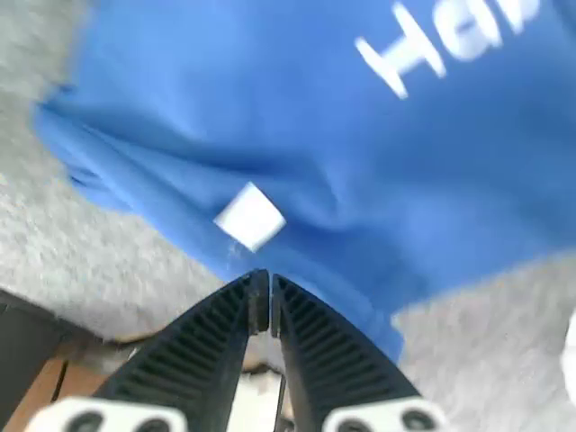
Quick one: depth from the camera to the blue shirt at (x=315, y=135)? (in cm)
roughly 16.3 cm
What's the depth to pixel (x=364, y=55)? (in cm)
roughly 14.3 cm
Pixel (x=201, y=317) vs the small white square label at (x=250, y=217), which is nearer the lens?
pixel (x=201, y=317)
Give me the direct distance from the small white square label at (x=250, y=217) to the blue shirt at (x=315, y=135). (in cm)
roughly 4.8 cm
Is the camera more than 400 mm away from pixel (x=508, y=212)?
no
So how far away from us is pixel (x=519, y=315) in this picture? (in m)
roughly 0.216 m
